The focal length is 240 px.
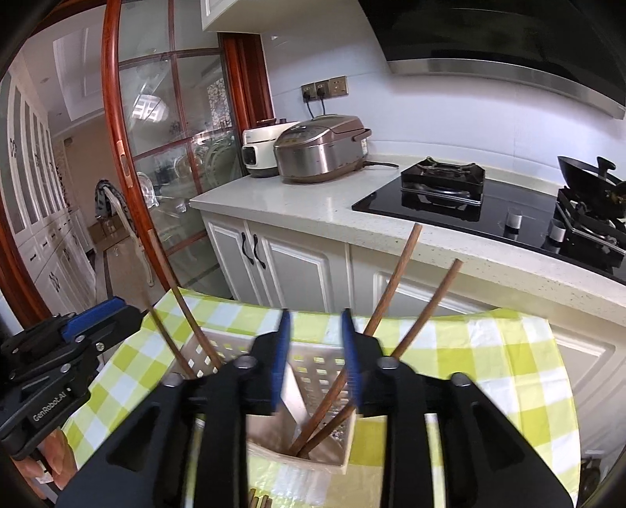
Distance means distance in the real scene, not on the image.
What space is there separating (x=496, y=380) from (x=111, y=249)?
15.914ft

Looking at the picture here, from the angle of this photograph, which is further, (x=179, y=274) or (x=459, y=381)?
(x=179, y=274)

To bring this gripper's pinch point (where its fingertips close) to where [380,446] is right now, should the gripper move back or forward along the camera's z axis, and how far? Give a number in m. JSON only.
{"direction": "forward", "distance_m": 0.071}

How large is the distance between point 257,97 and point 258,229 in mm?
894

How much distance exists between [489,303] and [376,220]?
271 mm

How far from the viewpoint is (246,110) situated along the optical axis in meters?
1.120

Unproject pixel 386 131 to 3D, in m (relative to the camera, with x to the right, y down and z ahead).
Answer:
(0.291, -0.516, 0.856)

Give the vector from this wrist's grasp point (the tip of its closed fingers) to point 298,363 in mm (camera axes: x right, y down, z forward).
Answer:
(-14, 49, 54)

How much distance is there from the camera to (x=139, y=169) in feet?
2.717

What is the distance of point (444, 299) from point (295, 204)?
0.421 meters

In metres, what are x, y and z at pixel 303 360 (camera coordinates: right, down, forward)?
(-0.009, 0.082, 0.180)

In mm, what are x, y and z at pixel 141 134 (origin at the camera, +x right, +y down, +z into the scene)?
(-788, -564, 776)

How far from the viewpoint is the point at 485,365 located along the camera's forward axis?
24.9 centimetres

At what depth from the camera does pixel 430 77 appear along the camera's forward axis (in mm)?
614

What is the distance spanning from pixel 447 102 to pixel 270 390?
0.956 meters

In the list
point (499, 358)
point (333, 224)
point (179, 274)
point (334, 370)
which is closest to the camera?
point (334, 370)

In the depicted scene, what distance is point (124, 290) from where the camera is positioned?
1.957 metres

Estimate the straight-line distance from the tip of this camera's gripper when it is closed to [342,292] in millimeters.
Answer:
491

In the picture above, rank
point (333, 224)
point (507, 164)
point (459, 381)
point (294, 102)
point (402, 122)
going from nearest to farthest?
1. point (459, 381)
2. point (333, 224)
3. point (507, 164)
4. point (402, 122)
5. point (294, 102)

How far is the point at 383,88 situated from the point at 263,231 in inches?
28.68

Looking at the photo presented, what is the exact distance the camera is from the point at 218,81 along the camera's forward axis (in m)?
0.984

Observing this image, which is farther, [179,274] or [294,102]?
[179,274]

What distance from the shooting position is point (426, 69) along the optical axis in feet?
1.807

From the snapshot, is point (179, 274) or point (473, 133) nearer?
point (473, 133)

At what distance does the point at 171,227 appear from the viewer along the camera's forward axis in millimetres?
1042

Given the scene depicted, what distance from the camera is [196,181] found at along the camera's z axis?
110.0cm

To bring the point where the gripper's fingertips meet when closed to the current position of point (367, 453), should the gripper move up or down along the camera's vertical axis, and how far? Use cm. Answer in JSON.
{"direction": "down", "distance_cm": 17.7}
